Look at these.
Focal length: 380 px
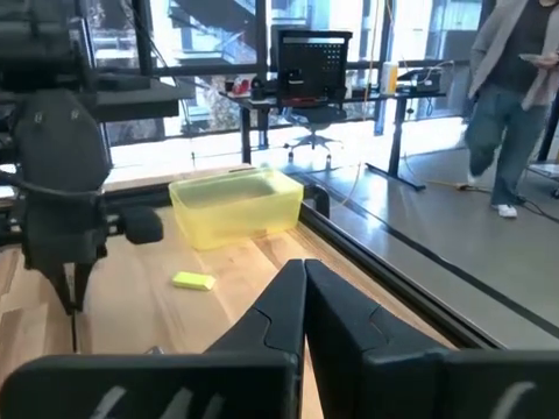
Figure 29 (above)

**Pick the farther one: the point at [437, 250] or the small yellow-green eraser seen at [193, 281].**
The point at [437, 250].

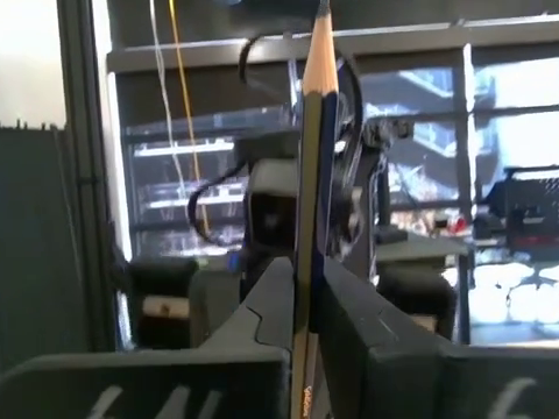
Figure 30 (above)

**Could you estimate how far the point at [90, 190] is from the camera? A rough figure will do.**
0.5m.

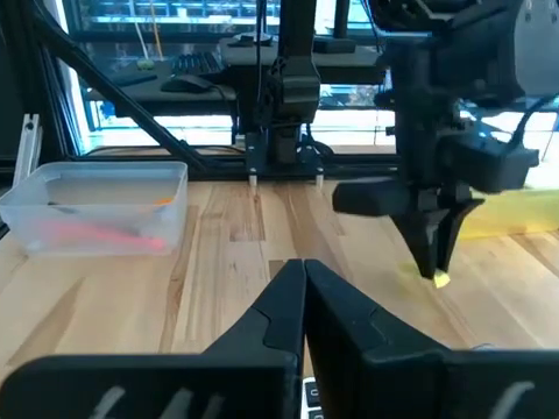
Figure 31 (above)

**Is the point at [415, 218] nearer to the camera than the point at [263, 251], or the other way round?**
The point at [415, 218].

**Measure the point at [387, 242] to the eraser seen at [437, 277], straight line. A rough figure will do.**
0.1m.

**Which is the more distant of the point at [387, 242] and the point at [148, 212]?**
The point at [387, 242].

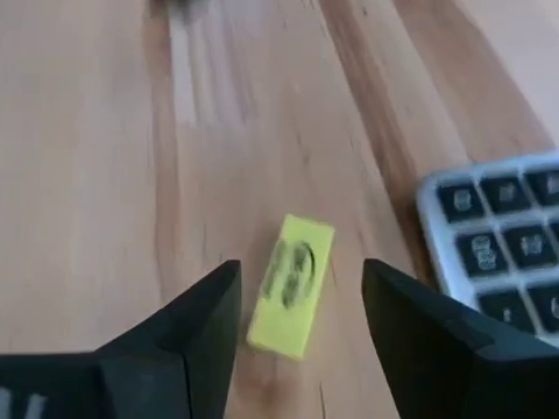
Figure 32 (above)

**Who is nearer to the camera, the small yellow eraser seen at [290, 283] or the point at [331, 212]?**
The small yellow eraser seen at [290, 283].

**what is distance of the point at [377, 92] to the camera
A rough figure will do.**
0.2m.

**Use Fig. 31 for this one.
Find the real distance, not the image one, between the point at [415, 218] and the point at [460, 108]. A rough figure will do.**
0.1m.

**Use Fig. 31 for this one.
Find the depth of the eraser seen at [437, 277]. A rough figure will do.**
0.4m.

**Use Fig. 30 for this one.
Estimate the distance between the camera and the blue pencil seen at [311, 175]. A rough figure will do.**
0.1m.

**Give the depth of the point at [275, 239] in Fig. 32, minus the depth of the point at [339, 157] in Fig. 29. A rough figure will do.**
-3.6m.

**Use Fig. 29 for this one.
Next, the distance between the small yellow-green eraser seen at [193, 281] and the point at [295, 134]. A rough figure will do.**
3.6m.

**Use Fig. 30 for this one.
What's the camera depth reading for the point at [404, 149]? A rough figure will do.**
3.5m.

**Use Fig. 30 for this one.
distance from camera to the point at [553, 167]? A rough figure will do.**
2.0m.

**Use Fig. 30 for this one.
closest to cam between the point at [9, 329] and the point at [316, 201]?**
The point at [316, 201].

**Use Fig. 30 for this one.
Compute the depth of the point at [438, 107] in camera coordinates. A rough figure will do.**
3.4m.

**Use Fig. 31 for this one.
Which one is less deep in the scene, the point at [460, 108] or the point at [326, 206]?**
The point at [460, 108].

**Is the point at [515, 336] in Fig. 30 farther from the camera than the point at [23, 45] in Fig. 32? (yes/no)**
Yes.

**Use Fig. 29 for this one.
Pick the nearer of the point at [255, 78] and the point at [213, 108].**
The point at [255, 78].

